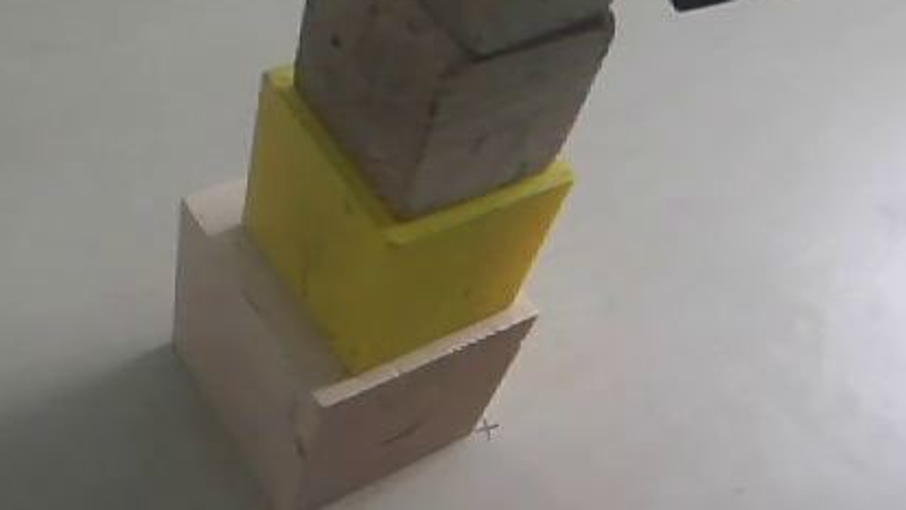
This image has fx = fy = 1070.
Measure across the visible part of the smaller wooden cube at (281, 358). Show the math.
Physical size ≈ 10.7 cm
Edges: (175, 313), (465, 437)
Size in pixels = √((465 - 175)² + (437 - 313)²) = 315 px
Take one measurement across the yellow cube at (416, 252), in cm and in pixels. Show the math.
Physical size ≈ 8.0 cm
Edges: (247, 194), (520, 289)
Size in pixels = √((520 - 247)² + (289 - 194)²) = 289 px
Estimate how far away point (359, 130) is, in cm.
25.2
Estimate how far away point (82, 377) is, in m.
0.367
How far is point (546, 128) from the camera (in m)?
0.262
